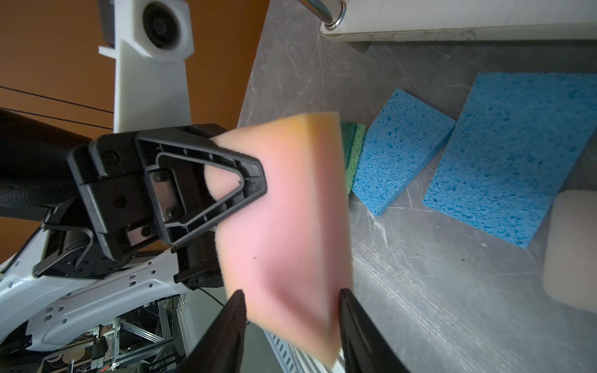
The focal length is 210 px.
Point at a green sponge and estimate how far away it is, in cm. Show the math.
Position in the image: (353, 130)
Endpoints: (353, 122), (353, 179)
Size in the image = 179 - 122 = 57 px
Real size ≈ 6.7 cm
Depth = focal length * real size / size in the image = 210 * 6.7 / 57 = 24.7 cm
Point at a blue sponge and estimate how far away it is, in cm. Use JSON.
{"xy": [527, 122], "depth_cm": 16.1}
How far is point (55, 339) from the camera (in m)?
0.293
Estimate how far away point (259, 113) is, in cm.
48.7
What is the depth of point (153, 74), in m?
0.129
